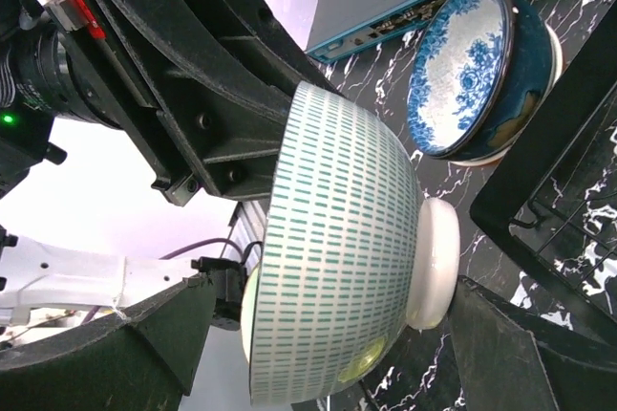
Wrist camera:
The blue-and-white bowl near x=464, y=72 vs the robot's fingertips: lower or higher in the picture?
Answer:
higher
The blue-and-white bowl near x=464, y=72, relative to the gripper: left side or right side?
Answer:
right
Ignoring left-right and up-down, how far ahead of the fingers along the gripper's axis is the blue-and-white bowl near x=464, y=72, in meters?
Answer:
0.237 meters
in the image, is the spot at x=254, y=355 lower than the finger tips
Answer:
yes
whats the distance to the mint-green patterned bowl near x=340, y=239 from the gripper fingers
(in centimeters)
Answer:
5.1 centimeters
